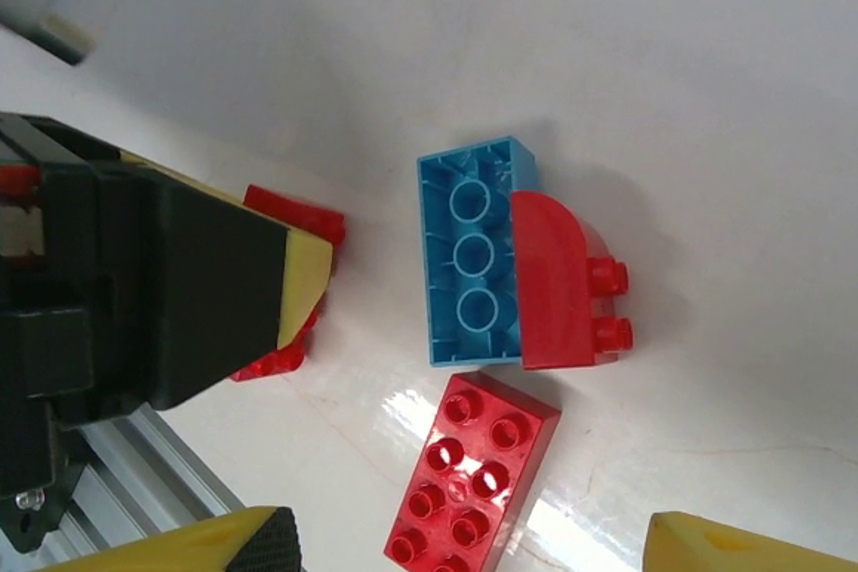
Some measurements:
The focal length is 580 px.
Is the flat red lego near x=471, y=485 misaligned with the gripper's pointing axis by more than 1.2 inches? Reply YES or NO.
YES.

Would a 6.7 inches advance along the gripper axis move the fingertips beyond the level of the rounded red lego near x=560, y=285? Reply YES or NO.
YES.

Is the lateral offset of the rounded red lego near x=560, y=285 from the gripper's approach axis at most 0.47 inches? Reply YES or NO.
NO.

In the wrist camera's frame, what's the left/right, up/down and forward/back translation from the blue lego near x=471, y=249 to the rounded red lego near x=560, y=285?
0.9 inches right, 0.5 inches down and 0.9 inches back.

